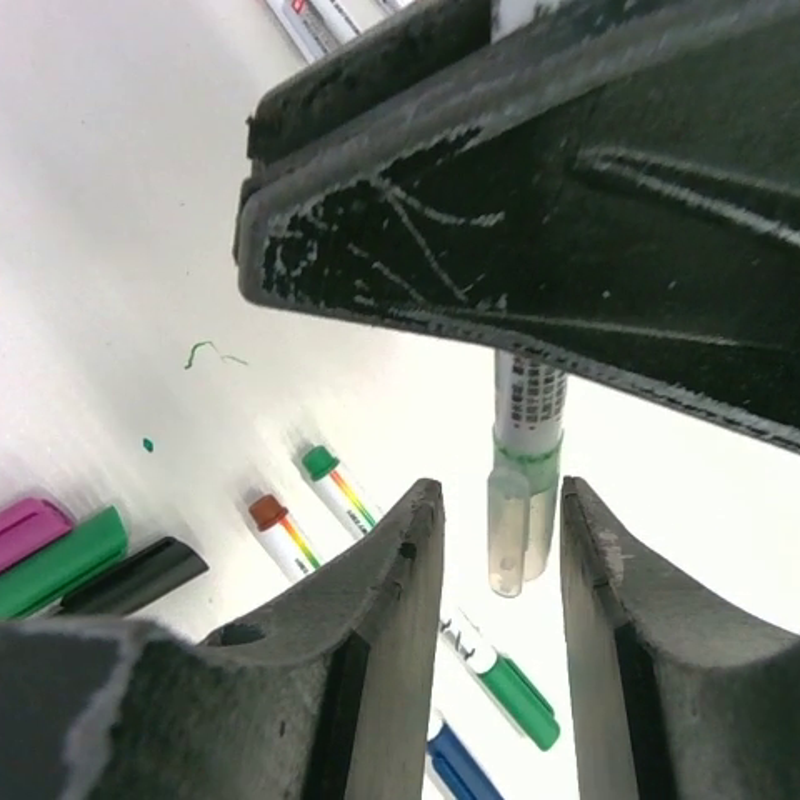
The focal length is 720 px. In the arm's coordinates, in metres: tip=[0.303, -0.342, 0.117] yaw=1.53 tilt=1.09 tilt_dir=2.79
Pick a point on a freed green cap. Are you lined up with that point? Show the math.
Freed green cap: at (319, 462)
Spot straight below the gripper: (345, 493)
Offset right in the picture: about -0.009 m
Offset up in the picture: about 0.010 m
Picture right, in the arm's axes = (cos(yaw), sin(yaw)) = (cos(1.53), sin(1.53)) = (0.041, 0.999)
Picture up, in the arm's axes = (-sin(yaw), cos(yaw)) = (-0.999, 0.041)
Move = offset right * picture right + offset up * picture up = -0.009 * (0.041, 0.999) + 0.010 * (-0.999, 0.041) = (-0.010, -0.009) m
New position = tip + move = (0.303, -0.342) + (-0.010, -0.009) = (0.293, -0.351) m
Distance to move = sqrt((-0.010)^2 + (-0.009)^2) = 0.013 m
Lined up (within 0.02 m)? 0.013 < 0.02, so yes
